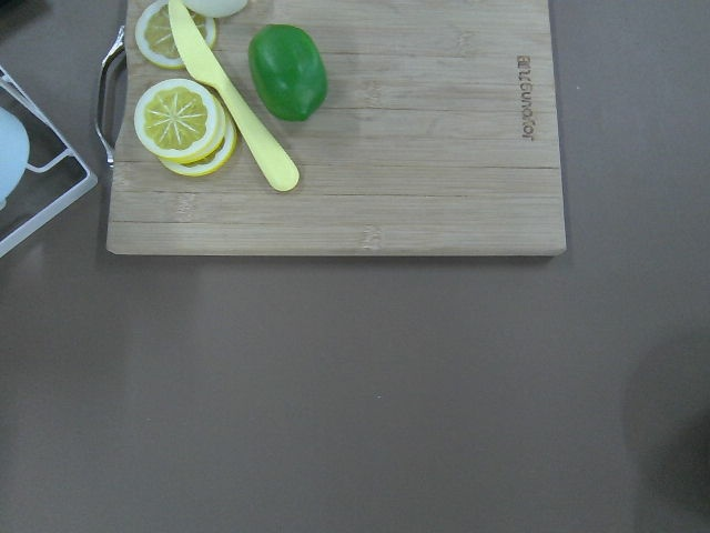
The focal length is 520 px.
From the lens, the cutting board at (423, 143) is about 15.2 in away.
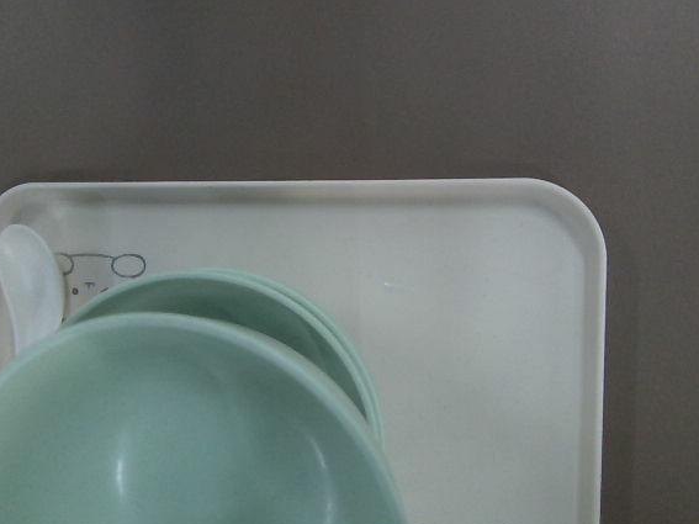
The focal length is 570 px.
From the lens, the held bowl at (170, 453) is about 7.8 in away.
